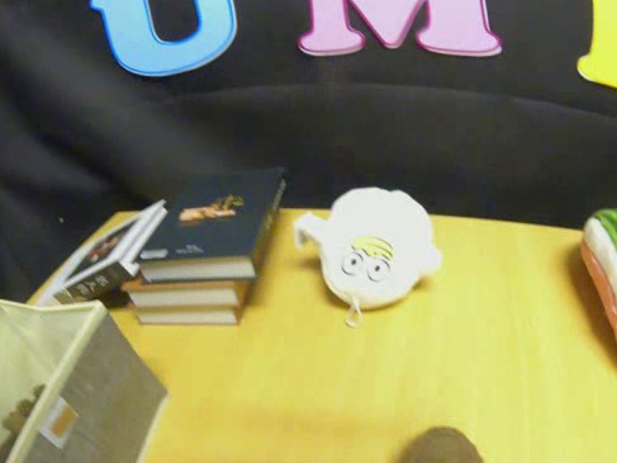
Which sits in front relative to the camera, the white plush toy at [373, 253] or the storage box at [28, 425]?
the storage box
Work out how far the point at [85, 353] is from the camera's viewpoint. Use centimeters.
about 32.3 centimeters
In this picture, how far from the camera is the brown shoe at [436, 458], in centimeters?
about 26.9 centimeters
What's the camera's distance to the point at [227, 228], in centimeters?
about 55.8 centimeters
depth from camera for the point at [589, 280]
Use centimeters.
about 52.1 centimeters
How far is the point at [507, 212] from where the picture was taken, in centimeters?
about 80.9 centimeters
Guess how far the point at [84, 299] is from the lens. Use centimeters.
about 59.0 centimeters
Compute the depth of the point at [479, 150] in camera coordinates. Use centimeters.
about 75.2 centimeters
